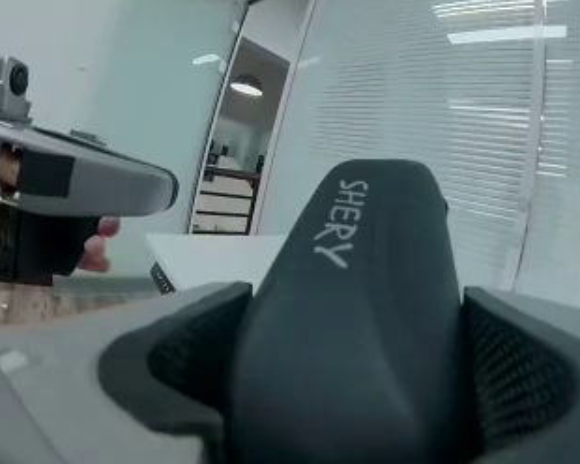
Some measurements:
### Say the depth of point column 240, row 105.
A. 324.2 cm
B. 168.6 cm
A

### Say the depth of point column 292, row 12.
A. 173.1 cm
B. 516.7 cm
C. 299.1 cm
A

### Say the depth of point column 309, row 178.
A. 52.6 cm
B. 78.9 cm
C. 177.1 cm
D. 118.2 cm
D

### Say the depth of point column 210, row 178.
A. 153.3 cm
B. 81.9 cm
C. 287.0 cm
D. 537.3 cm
C

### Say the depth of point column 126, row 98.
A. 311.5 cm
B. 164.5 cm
B

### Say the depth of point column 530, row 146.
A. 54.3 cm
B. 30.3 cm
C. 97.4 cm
A

